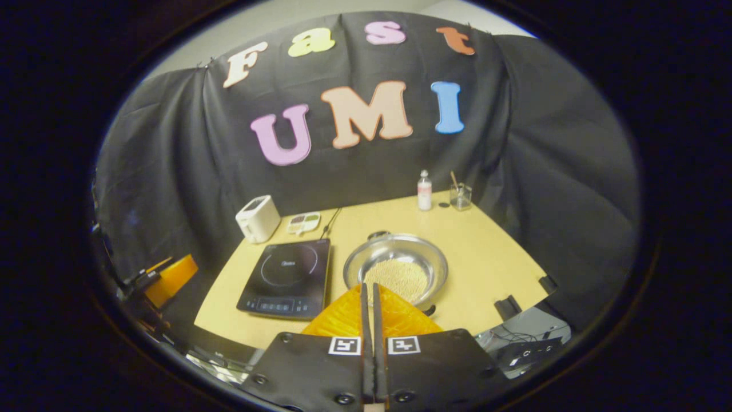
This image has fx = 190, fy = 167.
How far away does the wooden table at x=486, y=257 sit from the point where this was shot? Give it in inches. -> About 18.3 inches.
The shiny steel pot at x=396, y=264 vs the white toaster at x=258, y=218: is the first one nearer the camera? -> yes
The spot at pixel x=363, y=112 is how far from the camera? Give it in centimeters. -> Estimated at 69.0 centimeters.
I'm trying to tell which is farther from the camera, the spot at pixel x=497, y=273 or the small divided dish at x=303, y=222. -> the small divided dish at x=303, y=222
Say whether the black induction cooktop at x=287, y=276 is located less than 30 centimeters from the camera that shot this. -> no
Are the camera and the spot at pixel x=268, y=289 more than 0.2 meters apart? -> yes
